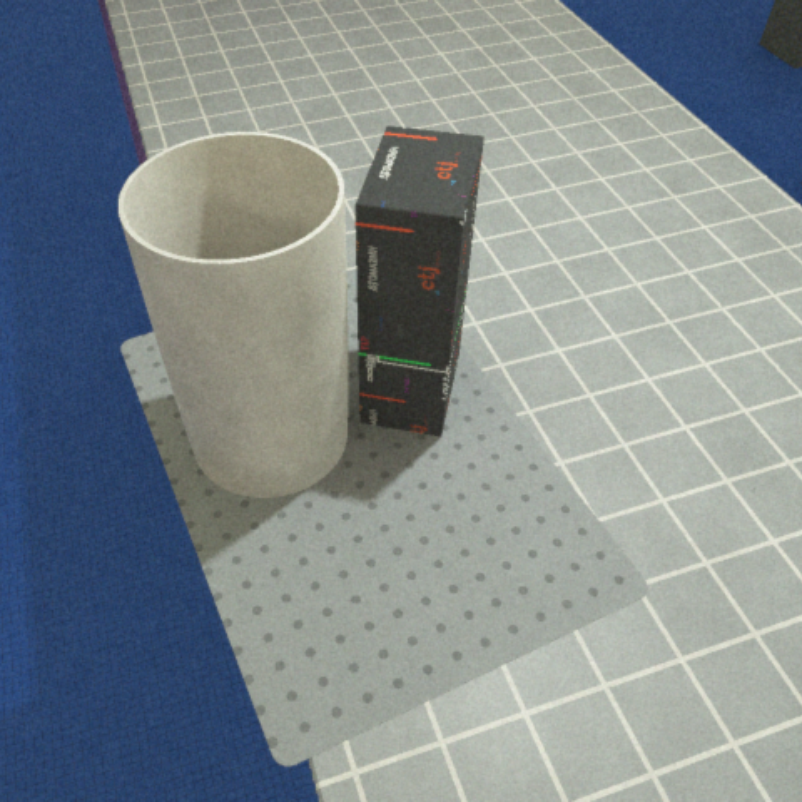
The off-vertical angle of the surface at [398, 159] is 90°.
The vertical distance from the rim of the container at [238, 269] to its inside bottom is 0.22 m.
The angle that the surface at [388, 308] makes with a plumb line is 0°.
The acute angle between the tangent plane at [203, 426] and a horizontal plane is 88°.
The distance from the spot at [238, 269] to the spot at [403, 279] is 0.13 m.
